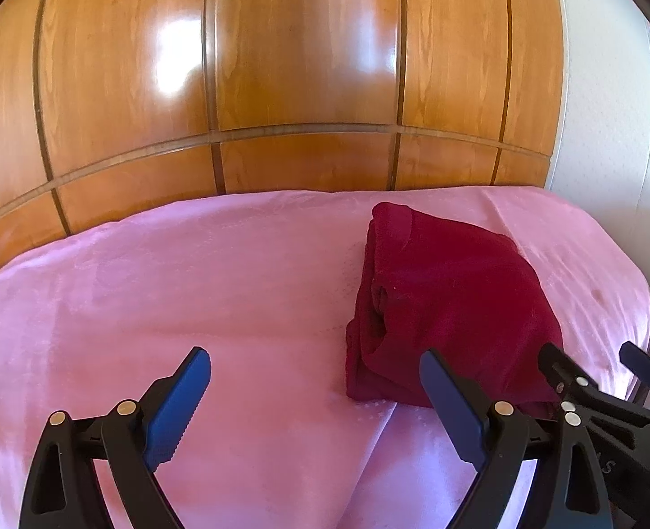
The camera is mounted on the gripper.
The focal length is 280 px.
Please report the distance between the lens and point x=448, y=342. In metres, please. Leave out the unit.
0.161

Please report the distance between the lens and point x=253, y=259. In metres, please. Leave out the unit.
0.346

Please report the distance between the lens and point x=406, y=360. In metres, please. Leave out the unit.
0.153

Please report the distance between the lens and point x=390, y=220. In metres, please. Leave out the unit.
0.285

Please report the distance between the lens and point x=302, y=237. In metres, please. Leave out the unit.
0.390

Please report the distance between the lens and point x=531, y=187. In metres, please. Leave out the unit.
0.694

